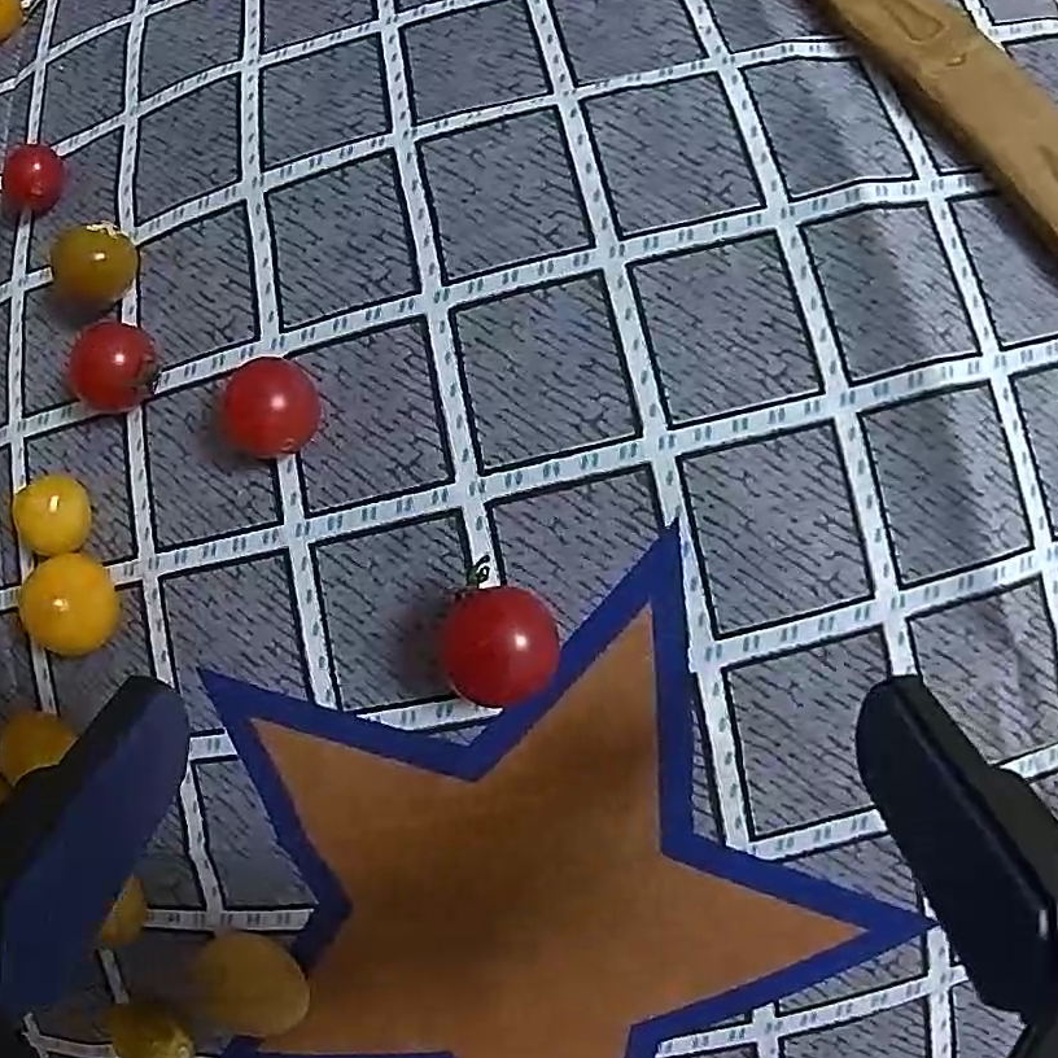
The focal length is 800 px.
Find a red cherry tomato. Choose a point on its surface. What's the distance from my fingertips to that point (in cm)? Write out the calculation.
Where the fingertips would meet: pixel (525, 677), depth ≈ 12.9 cm
Red cherry tomato: pixel (498, 639), depth ≈ 14.0 cm
Ahead = object depth − fingertip depth = 14.0 − 12.9 = 1.1 cm
Right of the fingertips ≈ -0.5 cm
Down from the fingertips ≈ -0.4 cm
Distance = √(ahead² + right² + down²) = √(1.1² + (-0.5)² + (-0.4)²) = 1.3 cm
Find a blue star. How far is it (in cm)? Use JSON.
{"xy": [527, 909], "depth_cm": 14.5}
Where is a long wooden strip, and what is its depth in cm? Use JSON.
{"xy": [1009, 125], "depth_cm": 15.0}
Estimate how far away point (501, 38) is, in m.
0.182
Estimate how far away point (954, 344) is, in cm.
15.1
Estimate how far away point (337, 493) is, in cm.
16.7
